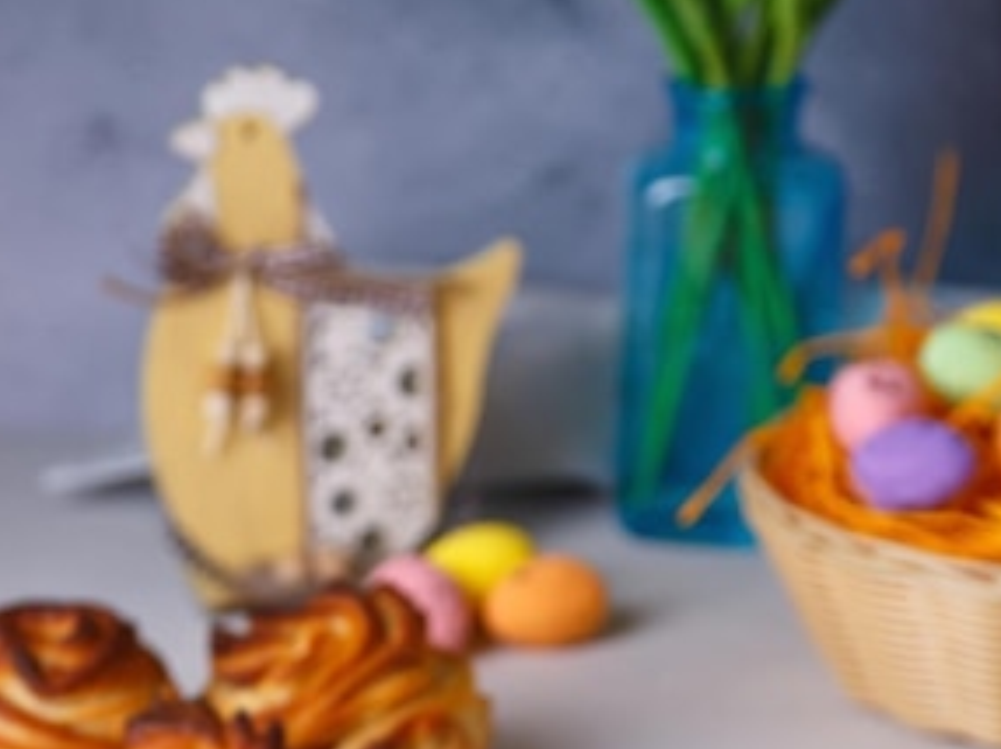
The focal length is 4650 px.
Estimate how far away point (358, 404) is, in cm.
160.3
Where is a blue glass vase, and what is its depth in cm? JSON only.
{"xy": [719, 299], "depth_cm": 163.3}
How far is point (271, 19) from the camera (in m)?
1.766
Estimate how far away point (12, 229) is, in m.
1.800
